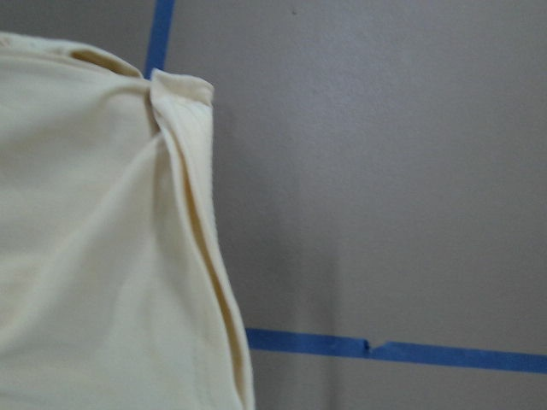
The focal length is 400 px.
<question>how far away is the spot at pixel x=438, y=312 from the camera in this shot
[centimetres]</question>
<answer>21.6</answer>
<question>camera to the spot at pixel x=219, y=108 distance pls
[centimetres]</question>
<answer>21.8</answer>
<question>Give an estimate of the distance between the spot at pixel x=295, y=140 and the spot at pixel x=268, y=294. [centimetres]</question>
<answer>8.5</answer>
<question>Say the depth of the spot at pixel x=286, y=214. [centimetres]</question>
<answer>21.3</answer>
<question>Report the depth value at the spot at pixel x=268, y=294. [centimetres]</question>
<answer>20.4</answer>
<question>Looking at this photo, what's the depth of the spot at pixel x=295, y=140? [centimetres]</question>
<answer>22.1</answer>
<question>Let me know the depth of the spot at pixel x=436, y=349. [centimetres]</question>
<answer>21.2</answer>
